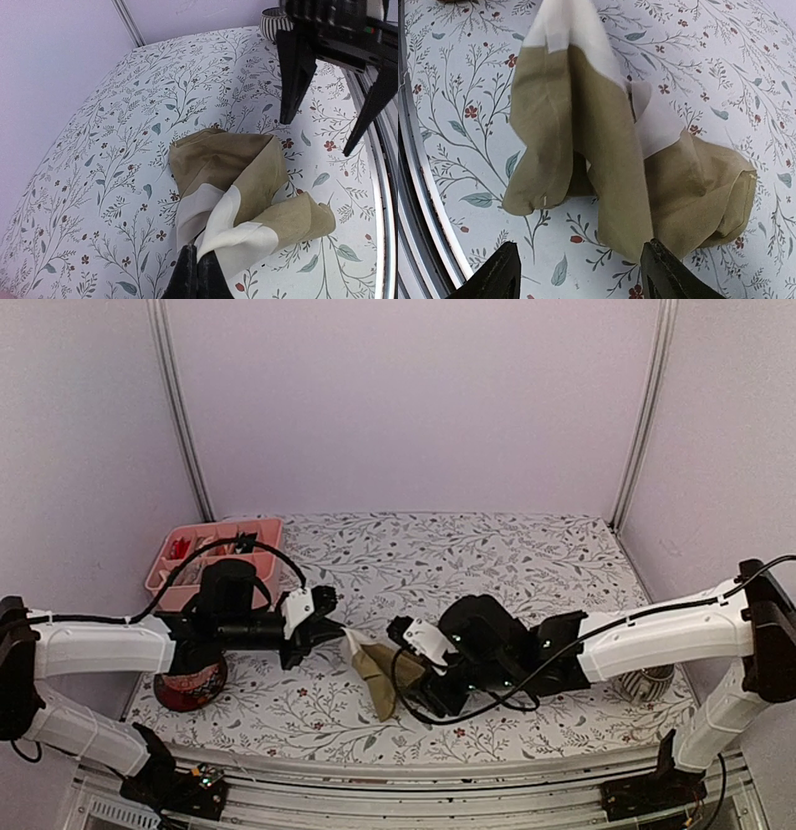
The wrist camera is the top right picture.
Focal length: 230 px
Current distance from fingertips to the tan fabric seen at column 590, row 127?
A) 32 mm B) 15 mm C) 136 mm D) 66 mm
D
